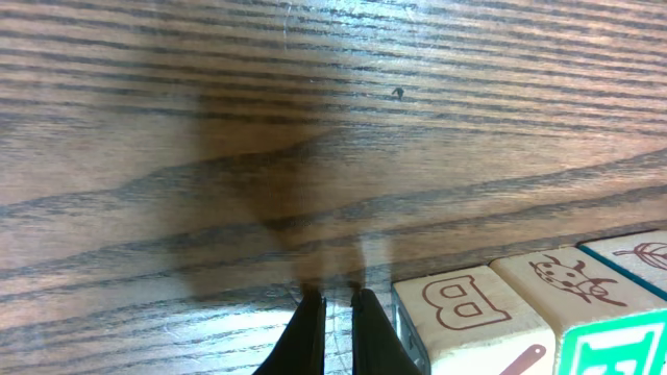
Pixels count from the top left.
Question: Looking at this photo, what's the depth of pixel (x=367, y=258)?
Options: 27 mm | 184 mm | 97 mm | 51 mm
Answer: 97 mm

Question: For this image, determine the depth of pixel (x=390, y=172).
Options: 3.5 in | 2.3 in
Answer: 3.5 in

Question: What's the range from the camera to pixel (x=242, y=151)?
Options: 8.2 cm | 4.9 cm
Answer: 8.2 cm

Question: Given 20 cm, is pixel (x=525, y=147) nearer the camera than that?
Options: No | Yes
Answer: Yes

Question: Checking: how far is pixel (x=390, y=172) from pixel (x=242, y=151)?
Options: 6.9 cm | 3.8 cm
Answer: 3.8 cm

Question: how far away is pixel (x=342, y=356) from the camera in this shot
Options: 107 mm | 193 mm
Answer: 107 mm

